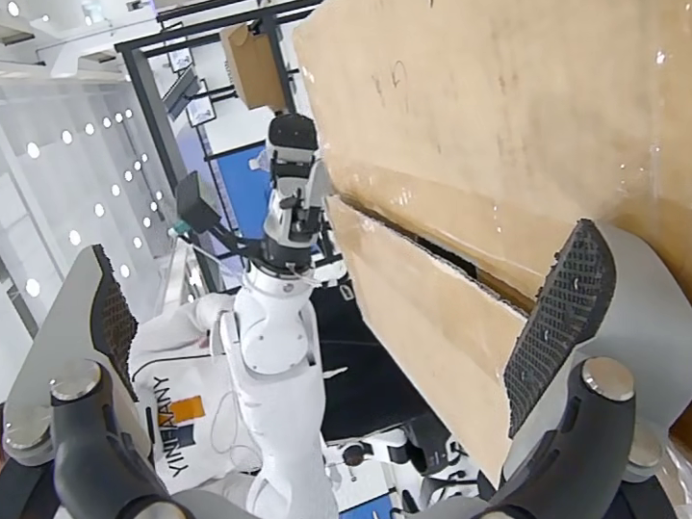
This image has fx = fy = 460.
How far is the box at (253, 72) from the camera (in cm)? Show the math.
Real size ~ 22.1 cm
Edge pixels: (240, 24), (262, 105)
Apparent size = sqrt((262 - 240)**2 + (105 - 24)**2) = 84 px
Distance = focal length * real size / apparent size = 460 * 22.1 / 84 = 121.0 cm
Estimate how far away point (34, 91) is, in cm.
560.1
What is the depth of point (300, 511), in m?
0.625
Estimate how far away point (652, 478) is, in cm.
7.5
